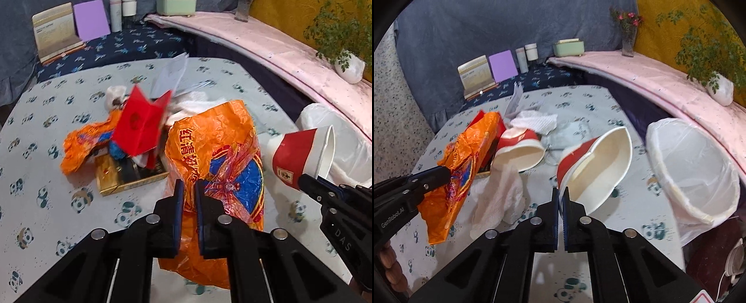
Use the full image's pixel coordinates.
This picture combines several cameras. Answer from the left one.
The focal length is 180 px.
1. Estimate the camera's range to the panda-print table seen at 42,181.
0.203 meters.
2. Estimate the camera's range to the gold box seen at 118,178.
0.213 meters.
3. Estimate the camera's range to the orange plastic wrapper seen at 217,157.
0.138 meters.
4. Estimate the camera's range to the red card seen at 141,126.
0.205 meters.
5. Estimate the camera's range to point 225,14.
0.921 meters.
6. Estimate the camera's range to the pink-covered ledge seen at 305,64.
0.505 meters.
